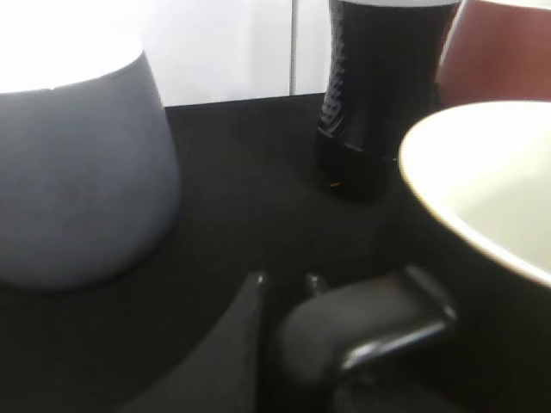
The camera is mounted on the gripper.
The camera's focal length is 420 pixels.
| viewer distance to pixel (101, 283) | 168 mm |
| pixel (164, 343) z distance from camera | 145 mm |
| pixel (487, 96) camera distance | 280 mm |
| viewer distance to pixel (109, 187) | 152 mm |
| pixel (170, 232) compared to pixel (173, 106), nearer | pixel (170, 232) |
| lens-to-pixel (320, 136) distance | 222 mm |
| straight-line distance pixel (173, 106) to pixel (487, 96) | 218 mm |
